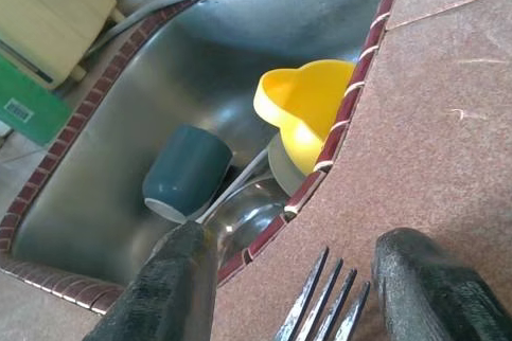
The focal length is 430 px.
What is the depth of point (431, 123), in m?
0.125
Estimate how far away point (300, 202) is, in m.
0.146
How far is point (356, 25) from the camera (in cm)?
38.7
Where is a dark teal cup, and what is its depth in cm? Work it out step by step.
Location: (181, 181)
Edge pixels: (162, 216), (209, 133)
Size in the image = sqrt((209 - 162)**2 + (216 - 133)**2) = 95 px
Actual size ~ 10.7 cm
Distance from the camera = focal length * actual size / size in the image = 430 * 10.7 / 95 = 48.4 cm
